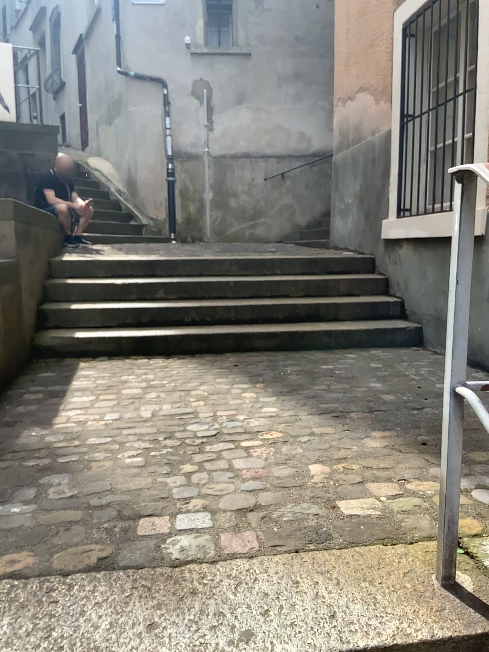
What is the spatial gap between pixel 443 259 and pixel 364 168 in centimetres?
156

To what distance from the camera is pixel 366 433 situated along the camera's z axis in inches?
85.4

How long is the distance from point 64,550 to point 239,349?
2.44 metres

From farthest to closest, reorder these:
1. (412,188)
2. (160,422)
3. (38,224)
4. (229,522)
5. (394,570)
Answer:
(412,188), (38,224), (160,422), (229,522), (394,570)

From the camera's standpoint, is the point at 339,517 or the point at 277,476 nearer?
the point at 339,517

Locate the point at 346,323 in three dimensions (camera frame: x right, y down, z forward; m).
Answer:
(0.76, 0.03, 4.06)

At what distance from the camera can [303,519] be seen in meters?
1.50

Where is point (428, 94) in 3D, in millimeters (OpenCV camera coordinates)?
(1356, -1651, 4027)

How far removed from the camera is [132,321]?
12.9ft

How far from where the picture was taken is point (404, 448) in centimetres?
200

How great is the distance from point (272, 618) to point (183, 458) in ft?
2.87

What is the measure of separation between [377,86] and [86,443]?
3.84 metres

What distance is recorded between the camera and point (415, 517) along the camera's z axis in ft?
4.94

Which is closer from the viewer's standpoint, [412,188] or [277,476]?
[277,476]

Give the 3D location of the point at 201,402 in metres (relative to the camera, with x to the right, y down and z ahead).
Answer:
(-0.20, 0.40, 2.62)

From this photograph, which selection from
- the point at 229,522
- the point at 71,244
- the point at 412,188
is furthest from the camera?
the point at 71,244

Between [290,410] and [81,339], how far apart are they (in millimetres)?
1733

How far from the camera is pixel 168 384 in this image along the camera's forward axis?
2943 millimetres

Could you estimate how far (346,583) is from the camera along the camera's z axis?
47.5 inches

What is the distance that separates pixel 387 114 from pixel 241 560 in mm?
4123

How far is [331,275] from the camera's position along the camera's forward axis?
4.72 meters

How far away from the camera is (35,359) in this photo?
11.3 ft
